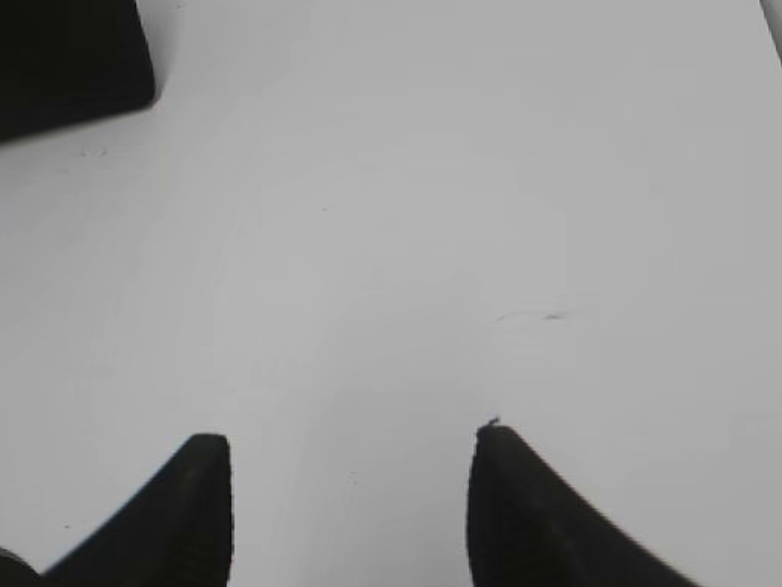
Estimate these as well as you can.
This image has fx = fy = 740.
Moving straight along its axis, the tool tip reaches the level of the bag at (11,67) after 0.339 meters.
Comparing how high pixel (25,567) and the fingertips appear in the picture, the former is lower.
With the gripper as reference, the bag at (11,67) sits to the left.
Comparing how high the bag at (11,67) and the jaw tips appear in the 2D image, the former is higher.
